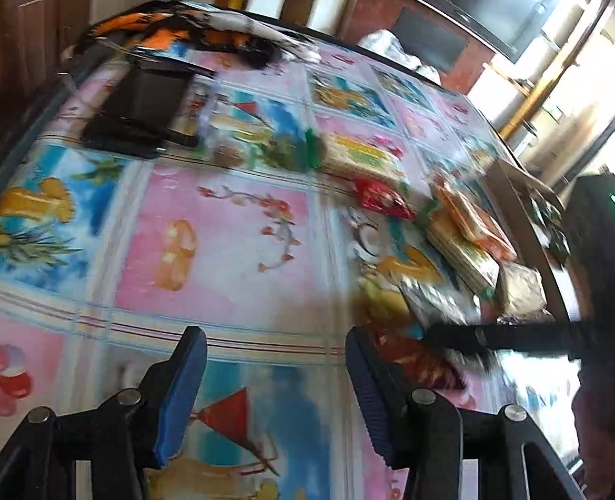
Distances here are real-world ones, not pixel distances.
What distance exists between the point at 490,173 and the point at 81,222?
55.0cm

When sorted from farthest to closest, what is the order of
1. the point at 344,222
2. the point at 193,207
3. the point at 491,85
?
the point at 491,85 > the point at 344,222 > the point at 193,207

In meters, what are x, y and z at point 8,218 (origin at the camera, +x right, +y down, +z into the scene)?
(-0.201, -0.022, 0.149)

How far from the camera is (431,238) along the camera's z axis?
0.30 metres

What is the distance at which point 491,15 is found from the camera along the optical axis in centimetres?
128.7

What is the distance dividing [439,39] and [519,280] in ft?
6.05

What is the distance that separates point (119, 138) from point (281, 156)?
0.15m

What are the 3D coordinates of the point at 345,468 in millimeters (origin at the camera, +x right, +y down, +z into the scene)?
(26, 127, 158)

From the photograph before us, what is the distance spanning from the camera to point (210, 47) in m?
0.38

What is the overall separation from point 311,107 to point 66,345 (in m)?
0.35

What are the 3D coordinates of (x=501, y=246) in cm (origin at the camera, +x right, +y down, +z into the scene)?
(21.3, -0.4, 30.8)

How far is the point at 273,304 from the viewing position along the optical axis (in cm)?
20.3

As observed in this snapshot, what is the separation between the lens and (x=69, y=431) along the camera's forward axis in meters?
0.05

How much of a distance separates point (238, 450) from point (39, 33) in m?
1.51

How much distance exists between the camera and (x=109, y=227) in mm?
184

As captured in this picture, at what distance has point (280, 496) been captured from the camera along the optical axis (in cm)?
13.6

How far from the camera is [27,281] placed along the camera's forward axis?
0.14 metres

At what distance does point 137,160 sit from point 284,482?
247 mm

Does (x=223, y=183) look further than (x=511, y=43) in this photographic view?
No

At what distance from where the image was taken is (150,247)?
0.19m

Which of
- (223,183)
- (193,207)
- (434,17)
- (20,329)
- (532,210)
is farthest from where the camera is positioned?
(434,17)

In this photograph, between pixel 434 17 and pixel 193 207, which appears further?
pixel 434 17

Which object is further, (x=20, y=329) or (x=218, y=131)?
(x=218, y=131)
